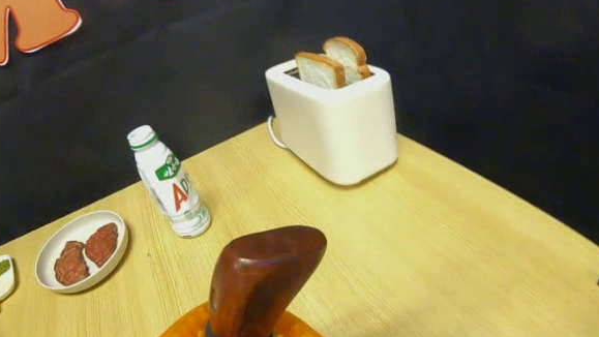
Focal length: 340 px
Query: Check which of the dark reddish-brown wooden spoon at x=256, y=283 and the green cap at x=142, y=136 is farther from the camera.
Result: I'd go with the green cap.
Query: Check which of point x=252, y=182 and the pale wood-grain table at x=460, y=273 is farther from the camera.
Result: I'd go with point x=252, y=182.
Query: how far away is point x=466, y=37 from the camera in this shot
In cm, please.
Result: 62.4 cm.
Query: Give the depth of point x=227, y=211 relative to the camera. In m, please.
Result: 0.497 m from the camera.
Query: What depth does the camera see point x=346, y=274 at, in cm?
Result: Estimated at 35.0 cm.
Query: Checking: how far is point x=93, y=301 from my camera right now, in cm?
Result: It's about 37.7 cm away.
